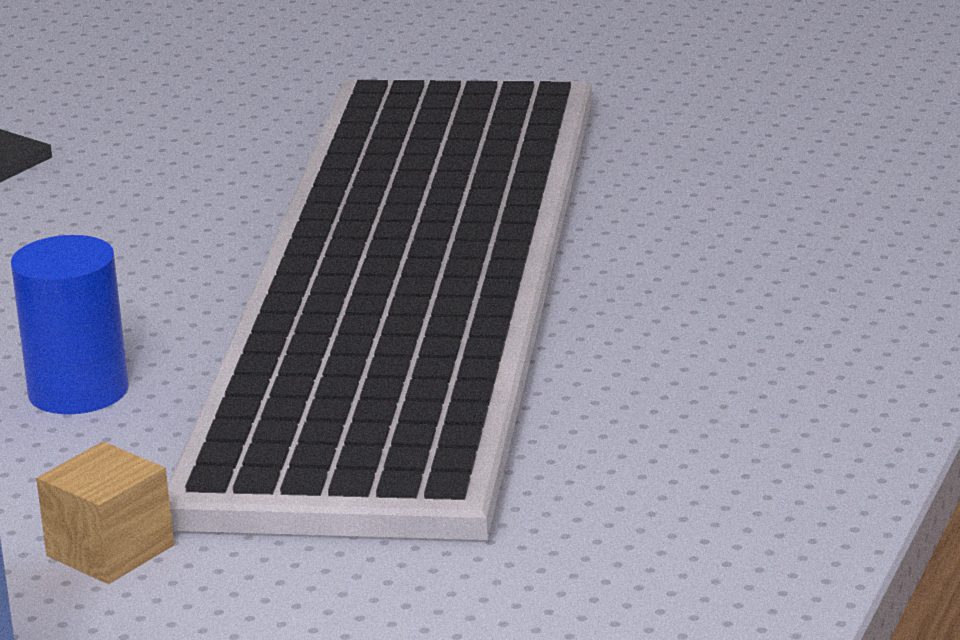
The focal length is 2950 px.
Question: How far is the cylinder at (70, 324) from the keyboard at (391, 319)? Answer in meters. Leave out the unit.
Answer: 0.14

Question: How far is the cube at (105, 512) from the point at (463, 246)? Answer in meters. Leave out the unit.
Answer: 0.28

Question: How far is the point at (83, 38) from the point at (225, 149)? Answer in meters. Leave out the unit.
Answer: 0.19

Question: How far is the point at (418, 628) from the point at (90, 563)? Answer in meters. Leave out the unit.
Answer: 0.13

Question: How far is the point at (873, 283) from the point at (230, 362)? Answer in meters. Leave out the unit.
Answer: 0.29

Question: What's the depth of the point at (230, 362) in this frame? Answer in meters. Leave out the unit.
Answer: 1.26

Question: Report the depth value at the cylinder at (70, 324). Answer in meters. Leave out the unit.
Answer: 1.23

